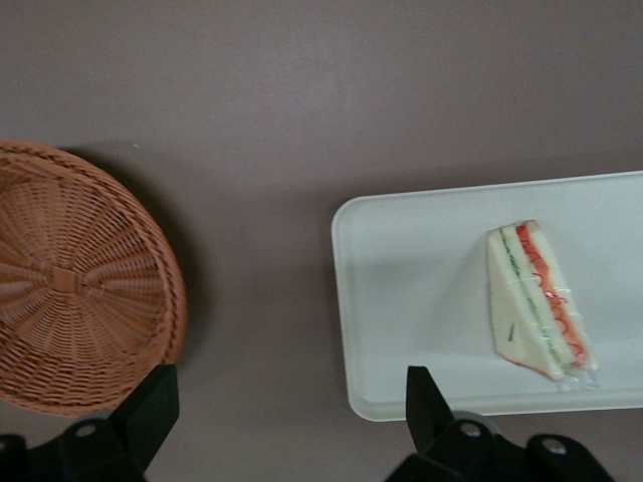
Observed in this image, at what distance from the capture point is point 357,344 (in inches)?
17.25

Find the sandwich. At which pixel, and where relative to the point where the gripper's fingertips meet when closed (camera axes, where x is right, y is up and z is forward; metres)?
(538, 301), offset (0.203, 0.003, 0.182)

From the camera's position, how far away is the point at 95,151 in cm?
39.3

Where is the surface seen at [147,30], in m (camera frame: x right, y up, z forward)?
(-0.165, 0.201, 0.360)

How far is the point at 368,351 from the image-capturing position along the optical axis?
0.440 m

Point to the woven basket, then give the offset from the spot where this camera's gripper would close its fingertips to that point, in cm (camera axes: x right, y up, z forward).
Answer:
(172, 301), offset (-13.3, -0.1, 20.8)

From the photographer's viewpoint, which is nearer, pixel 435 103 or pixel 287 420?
pixel 435 103

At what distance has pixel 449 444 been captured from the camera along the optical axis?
0.321ft

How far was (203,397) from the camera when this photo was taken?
47.2 centimetres

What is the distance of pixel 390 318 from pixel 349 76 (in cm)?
25.1

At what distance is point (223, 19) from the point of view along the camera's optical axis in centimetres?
35.4

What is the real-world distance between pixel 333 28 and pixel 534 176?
23.7 centimetres

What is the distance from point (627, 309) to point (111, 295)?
55.3cm

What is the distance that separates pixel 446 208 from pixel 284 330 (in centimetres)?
22.0

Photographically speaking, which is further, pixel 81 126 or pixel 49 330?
pixel 49 330

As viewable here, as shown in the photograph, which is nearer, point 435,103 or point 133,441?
point 133,441

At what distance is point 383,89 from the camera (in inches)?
14.28

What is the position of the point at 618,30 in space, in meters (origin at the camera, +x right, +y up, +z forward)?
(0.256, 0.188, 0.339)

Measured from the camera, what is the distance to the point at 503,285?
0.367m
